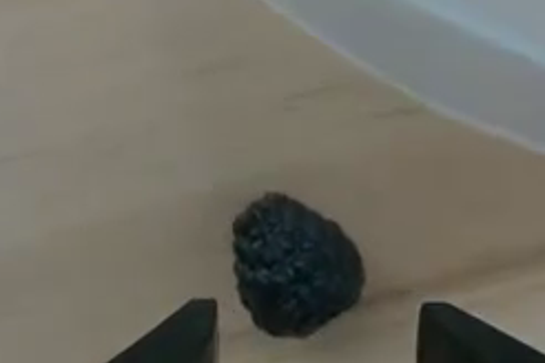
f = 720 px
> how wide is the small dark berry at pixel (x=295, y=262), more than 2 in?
No.
